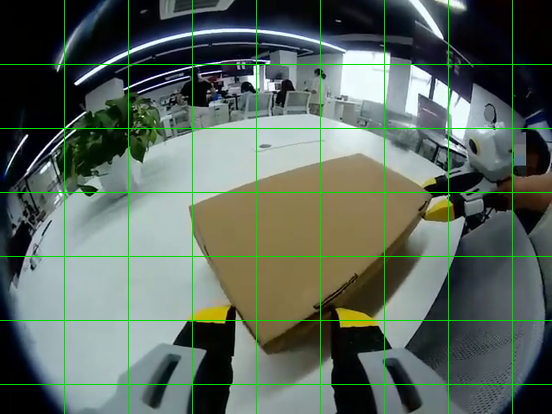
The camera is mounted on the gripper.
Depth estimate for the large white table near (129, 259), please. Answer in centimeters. 22.5 cm.
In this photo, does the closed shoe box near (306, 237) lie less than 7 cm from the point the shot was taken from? No.
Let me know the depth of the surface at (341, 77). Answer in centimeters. 365.2 cm.
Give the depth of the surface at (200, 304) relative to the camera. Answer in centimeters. 18.6 cm.
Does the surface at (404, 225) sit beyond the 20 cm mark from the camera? No.
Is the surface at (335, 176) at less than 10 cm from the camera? No.
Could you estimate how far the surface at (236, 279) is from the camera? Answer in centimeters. 11.1 cm.
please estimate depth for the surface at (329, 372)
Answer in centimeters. 13.4 cm.
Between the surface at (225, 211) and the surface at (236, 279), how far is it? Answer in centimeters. 7.2 cm.
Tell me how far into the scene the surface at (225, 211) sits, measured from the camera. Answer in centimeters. 16.1 cm.
